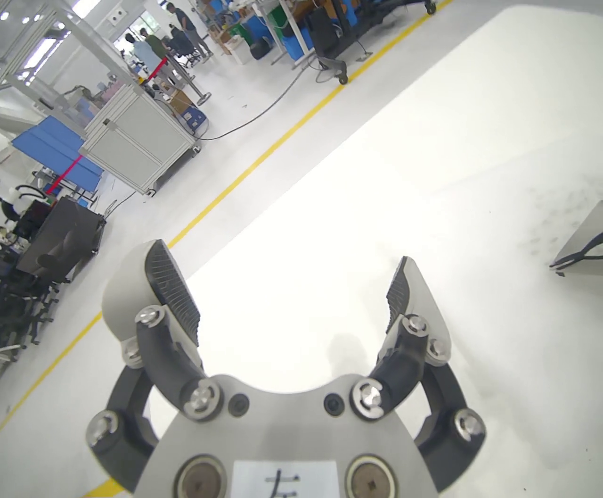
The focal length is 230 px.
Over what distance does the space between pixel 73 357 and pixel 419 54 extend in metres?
3.910

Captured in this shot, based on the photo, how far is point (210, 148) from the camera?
8.398 feet

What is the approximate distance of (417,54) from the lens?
4.817 feet

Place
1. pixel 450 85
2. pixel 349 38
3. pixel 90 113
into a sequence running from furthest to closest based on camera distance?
pixel 90 113
pixel 349 38
pixel 450 85

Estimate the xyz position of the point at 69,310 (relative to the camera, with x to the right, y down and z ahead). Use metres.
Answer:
(-2.786, 0.755, 2.628)

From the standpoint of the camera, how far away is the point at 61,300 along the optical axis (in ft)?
9.679

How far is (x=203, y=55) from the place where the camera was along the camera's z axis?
5.980 m

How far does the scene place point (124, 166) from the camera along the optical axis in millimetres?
2462

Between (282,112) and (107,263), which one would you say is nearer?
(282,112)

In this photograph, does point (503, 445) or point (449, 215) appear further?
point (449, 215)

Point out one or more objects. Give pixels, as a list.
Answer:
- white paper label (285, 479)

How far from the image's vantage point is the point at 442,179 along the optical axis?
0.953 feet

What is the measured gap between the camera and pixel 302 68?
7.684ft

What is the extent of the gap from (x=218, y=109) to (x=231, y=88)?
1.593ft

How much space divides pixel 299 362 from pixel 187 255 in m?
1.717

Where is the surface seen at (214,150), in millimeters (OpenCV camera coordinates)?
(-881, -1104, 2476)

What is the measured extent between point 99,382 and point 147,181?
213.0 centimetres

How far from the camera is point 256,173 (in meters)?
1.801
